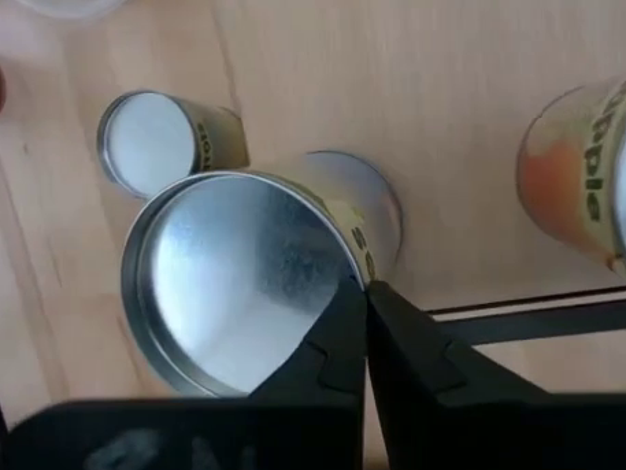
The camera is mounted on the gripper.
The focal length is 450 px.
the surface at column 267, row 281 to the surface at column 437, row 191 dist (inches): 4.1
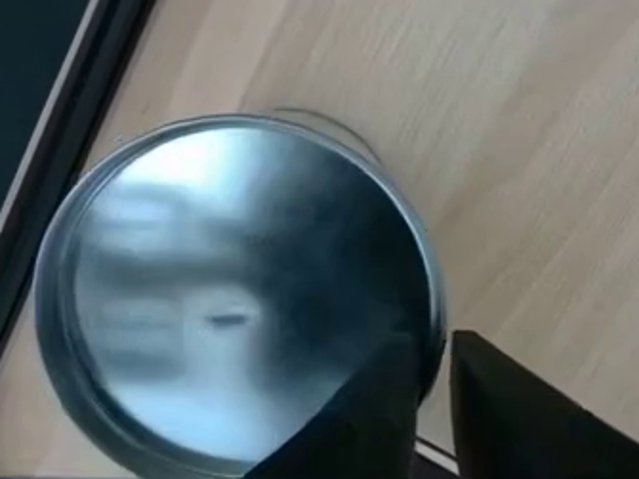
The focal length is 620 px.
the surface at column 449, row 191 to the surface at column 18, row 20 dist (inches): 54.5
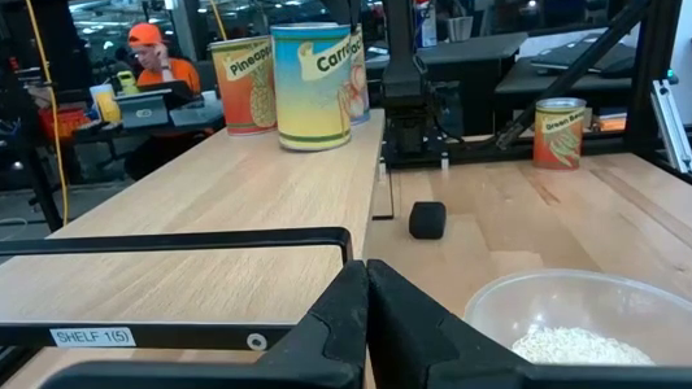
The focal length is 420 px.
the surface at column 194, row 152 to the surface at column 478, row 158 dist (inches): 19.9
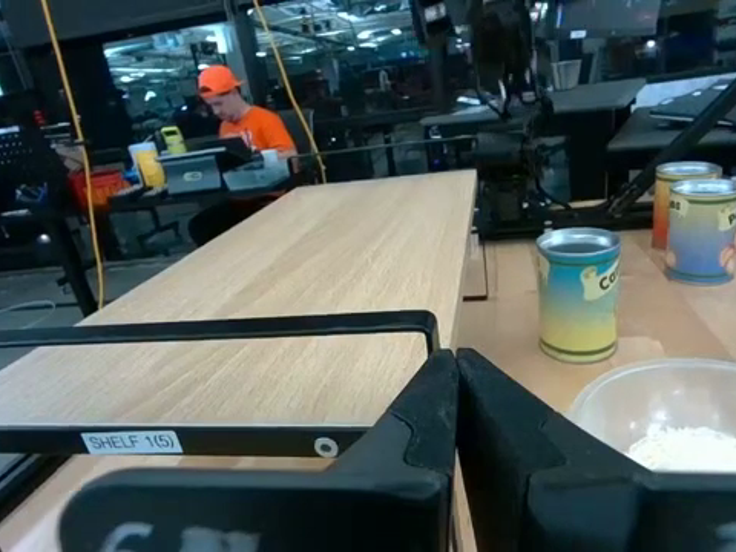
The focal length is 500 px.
the surface at column 632, row 121 to the surface at column 42, row 80 dist (inches): 140.1
